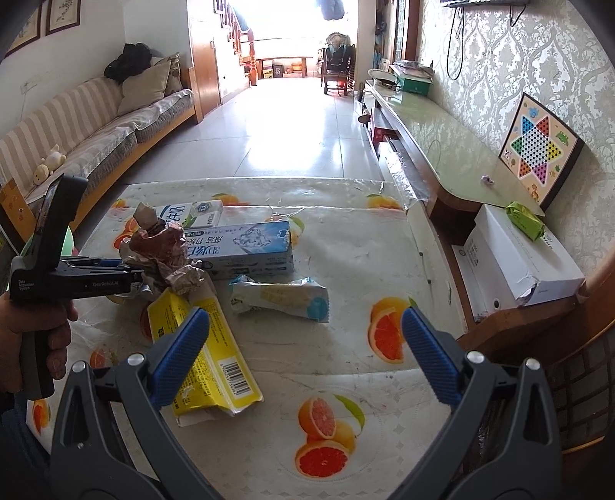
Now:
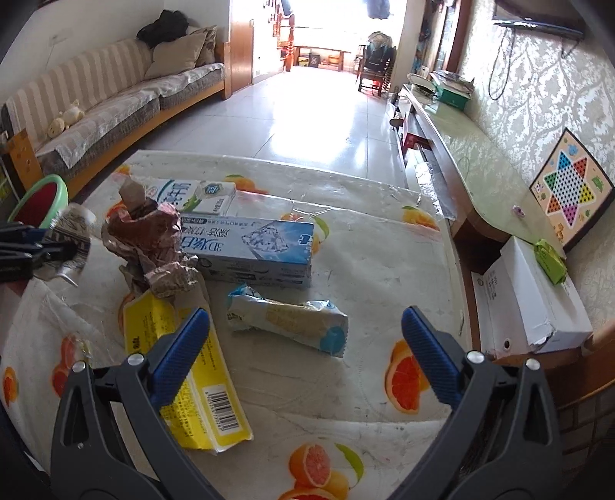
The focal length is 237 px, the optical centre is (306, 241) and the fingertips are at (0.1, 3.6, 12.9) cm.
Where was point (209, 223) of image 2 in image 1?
[205, 234]
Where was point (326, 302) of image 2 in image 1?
[307, 278]
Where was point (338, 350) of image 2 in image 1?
[323, 317]
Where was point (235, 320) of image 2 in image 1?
[237, 305]
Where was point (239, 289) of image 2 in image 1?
[237, 278]
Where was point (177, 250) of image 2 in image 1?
[186, 256]
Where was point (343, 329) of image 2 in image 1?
[324, 299]
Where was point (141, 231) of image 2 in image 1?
[156, 245]
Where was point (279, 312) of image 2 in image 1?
[269, 291]
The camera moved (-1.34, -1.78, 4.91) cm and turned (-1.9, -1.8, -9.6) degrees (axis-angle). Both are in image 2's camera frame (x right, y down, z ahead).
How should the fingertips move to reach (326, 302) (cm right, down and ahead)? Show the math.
Same point in image 1: (307, 278)
Lens distortion: small
Corrected for the turn = (307, 278) rotated by (1.9, 1.8, 9.6) degrees = (309, 270)
Shift in y = 270 - 302 = -32 px
Pixels from centre = 270 - 241 = 29 px
Depth = (focal length × move down - pixels from centre × move ahead) / shift = (237 × (-1.78) - 29 × 4.91) / (-32) = (-421.86 - 142.39) / (-32) = -564.25 / (-32) = 17.6 cm
Right of the camera = (x - centre x) × depth / focal length = (326 - 306) × 17.6 / 237 = 1.5 cm
Down from the camera = (y - centre y) × depth / focal length = (302 - 241) × 17.6 / 237 = 4.5 cm
From the fingertips = (right, down, depth) - fingertips = (1.5, 4.5, 17.6) - (0.1, 3.6, 12.9) = (1.4, 0.9, 4.7) cm
Between the fingers? no
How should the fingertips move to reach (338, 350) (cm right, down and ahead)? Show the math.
Same point in image 1: (323, 317)
Lens distortion: too large to triangulate
Depth ≈ 16.8 cm
Right of the camera ≈ 2.5 cm
Down from the camera ≈ 8.5 cm
From the fingertips = (right, down, depth) - fingertips = (2.5, 8.5, 16.8) - (0.1, 3.6, 12.9) = (2.4, 4.9, 3.9) cm
Between the fingers? no
